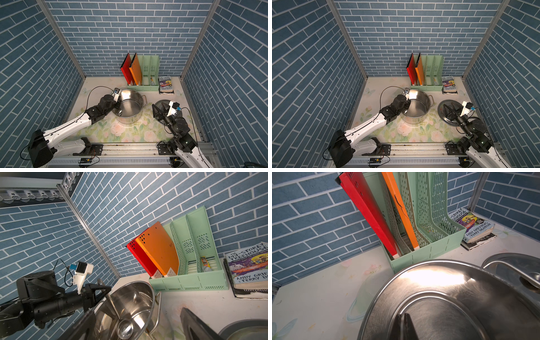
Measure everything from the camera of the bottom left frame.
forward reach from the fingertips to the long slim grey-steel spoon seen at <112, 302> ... 20.6 centimetres
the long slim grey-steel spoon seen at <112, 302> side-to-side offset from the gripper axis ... 9.6 centimetres left
